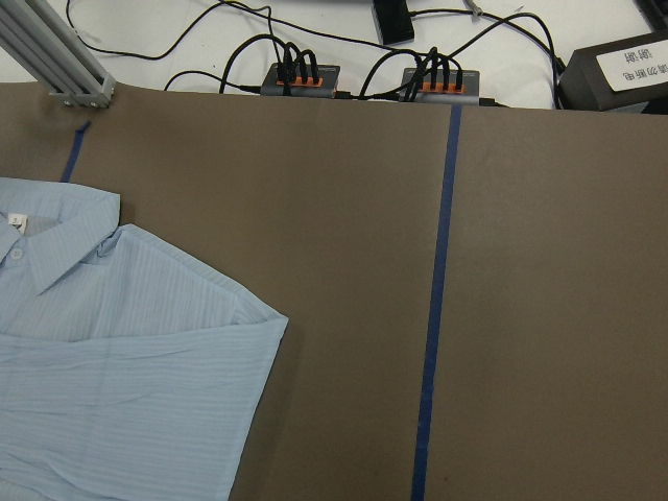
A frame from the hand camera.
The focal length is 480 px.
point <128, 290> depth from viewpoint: 465 millimeters
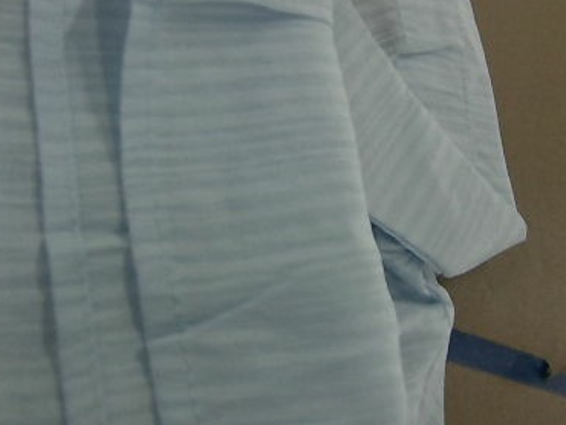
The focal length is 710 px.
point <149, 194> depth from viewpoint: 162 millimeters
